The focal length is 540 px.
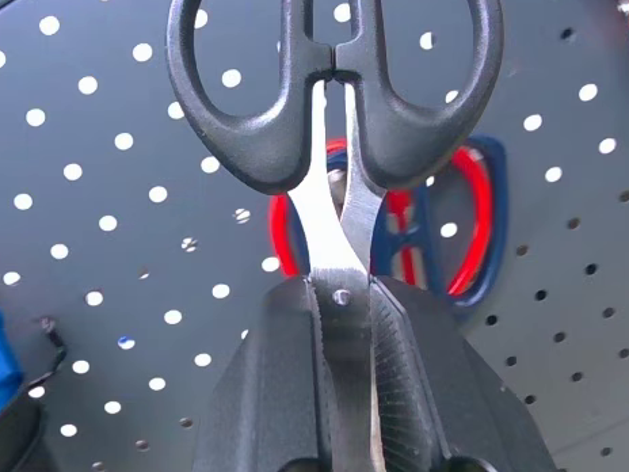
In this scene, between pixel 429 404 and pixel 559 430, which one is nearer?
pixel 429 404

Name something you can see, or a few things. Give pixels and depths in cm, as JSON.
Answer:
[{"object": "slim black-handled scissors", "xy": [332, 53], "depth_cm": 9.7}]

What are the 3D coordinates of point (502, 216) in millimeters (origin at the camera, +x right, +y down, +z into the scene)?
(74, -8, 214)

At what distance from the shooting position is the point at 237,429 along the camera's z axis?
0.208 ft

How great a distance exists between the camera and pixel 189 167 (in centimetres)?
20.8

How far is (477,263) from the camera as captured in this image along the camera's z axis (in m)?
0.22

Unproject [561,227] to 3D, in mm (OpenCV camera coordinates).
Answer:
(104, -4, 227)

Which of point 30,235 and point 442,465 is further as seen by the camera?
point 30,235

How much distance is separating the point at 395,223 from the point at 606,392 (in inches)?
5.66

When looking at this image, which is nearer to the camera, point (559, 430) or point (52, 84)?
point (52, 84)

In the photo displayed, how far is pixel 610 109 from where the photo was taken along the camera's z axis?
0.701 feet

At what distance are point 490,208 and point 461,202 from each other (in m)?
0.01

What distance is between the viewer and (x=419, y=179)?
97mm

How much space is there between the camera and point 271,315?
0.266 feet

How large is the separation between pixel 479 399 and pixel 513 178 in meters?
0.17

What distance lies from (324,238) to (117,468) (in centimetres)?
20.5

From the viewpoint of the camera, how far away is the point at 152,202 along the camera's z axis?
8.29 inches

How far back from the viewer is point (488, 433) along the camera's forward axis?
64mm
